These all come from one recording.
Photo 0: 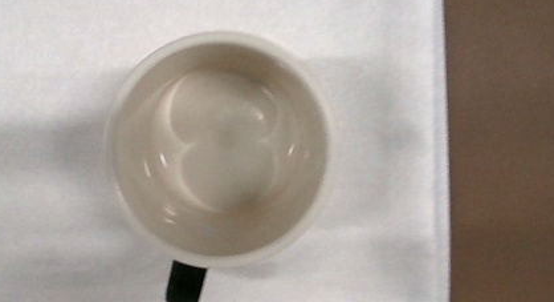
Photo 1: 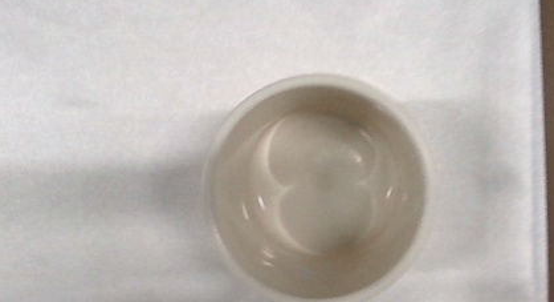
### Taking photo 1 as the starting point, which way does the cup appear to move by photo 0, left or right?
Left.

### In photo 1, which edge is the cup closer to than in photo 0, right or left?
Right.

